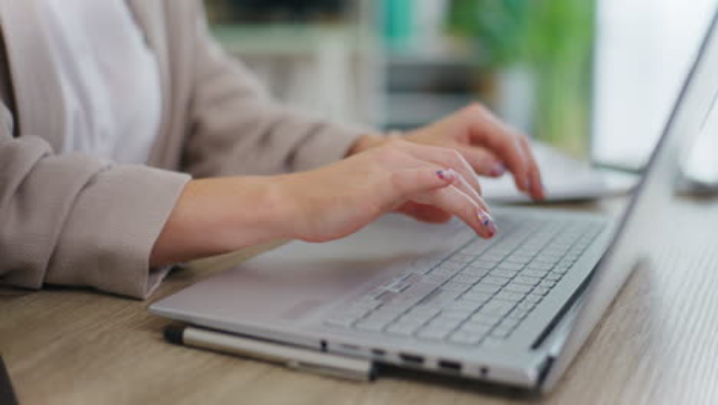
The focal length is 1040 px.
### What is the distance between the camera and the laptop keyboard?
That's 28.1 inches.

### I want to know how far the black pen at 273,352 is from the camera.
Its depth is about 25.6 inches.

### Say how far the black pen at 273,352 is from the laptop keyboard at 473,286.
It's about 5.9 inches.

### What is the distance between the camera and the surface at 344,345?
24.9 inches or so.

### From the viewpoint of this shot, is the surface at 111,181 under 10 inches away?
no

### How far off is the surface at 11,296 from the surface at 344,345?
Close to 11.0 inches.

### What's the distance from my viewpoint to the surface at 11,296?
Depth: 30.1 inches.

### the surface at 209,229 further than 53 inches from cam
no

